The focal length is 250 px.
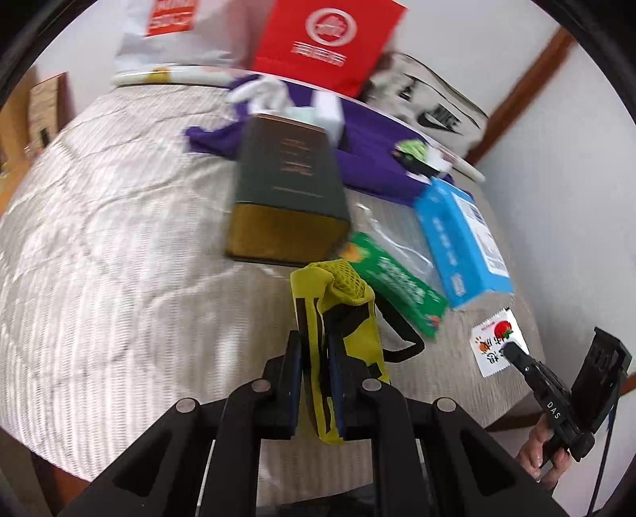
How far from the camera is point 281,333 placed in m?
0.16

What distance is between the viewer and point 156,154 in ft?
0.64

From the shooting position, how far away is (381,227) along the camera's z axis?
259 millimetres

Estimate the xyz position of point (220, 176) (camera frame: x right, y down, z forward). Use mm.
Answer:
(-90, -95, 209)

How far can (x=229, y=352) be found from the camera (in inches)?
5.71

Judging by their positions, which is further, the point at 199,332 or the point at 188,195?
the point at 188,195

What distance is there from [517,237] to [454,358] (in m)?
0.59

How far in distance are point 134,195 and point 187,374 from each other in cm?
15.9

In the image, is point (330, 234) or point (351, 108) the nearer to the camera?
point (330, 234)

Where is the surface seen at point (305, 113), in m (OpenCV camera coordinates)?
(-0.012, -0.243, 0.307)

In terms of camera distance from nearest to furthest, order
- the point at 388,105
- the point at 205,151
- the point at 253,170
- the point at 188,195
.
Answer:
the point at 253,170 < the point at 188,195 < the point at 205,151 < the point at 388,105

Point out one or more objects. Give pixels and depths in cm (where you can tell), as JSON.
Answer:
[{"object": "purple cloth", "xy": [369, 158]}, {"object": "dark box", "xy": [286, 186], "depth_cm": 14.1}]

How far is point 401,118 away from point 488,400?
0.53 meters

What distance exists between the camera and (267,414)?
6.5cm

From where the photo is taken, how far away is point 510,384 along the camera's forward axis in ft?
0.79

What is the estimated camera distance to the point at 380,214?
0.887 feet

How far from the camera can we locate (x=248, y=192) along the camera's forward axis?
0.423 ft

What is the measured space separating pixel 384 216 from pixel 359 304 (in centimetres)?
17.5
